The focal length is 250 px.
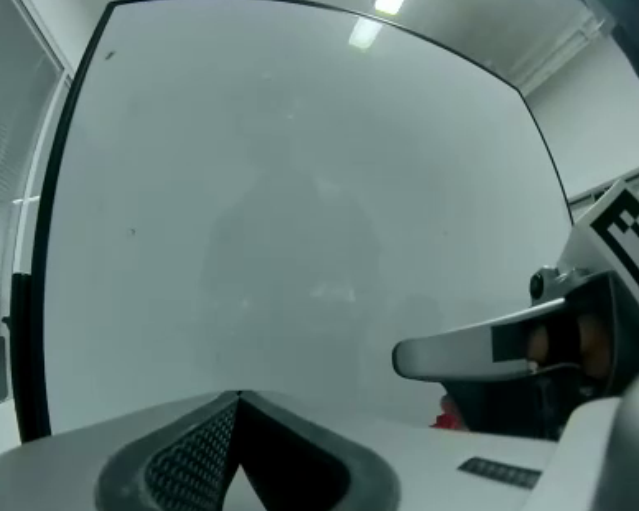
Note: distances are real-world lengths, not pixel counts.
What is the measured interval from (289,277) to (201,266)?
0.296 feet

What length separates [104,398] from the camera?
0.513ft

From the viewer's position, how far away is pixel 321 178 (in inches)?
11.70

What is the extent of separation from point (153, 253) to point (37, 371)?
0.18 m

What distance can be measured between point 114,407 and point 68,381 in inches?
2.22

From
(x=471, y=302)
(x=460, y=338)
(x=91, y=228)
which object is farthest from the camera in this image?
(x=471, y=302)

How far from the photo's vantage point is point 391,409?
273 mm

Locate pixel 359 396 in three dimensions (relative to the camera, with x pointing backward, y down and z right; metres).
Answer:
(-0.261, 0.153, 0.051)

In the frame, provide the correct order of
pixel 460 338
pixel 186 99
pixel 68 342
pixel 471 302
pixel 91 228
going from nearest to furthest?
1. pixel 460 338
2. pixel 68 342
3. pixel 91 228
4. pixel 186 99
5. pixel 471 302

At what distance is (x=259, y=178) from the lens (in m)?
0.27

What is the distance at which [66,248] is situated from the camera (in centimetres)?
16.8

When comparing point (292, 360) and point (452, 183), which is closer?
point (292, 360)

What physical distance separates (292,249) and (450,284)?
22.6 centimetres

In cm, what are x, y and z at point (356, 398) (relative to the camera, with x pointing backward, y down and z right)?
(-25.9, 15.5, 4.7)

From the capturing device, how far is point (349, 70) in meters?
0.37

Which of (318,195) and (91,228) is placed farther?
(318,195)

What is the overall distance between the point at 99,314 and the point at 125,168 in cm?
16.2

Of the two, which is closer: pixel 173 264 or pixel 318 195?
pixel 173 264

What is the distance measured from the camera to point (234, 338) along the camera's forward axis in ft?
0.73

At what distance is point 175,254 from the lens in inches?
8.47

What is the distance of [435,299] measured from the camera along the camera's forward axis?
32.6 centimetres

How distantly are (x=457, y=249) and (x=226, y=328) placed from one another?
12.91 inches

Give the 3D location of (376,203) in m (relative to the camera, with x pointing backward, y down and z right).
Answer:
(-0.320, -0.064, 0.072)
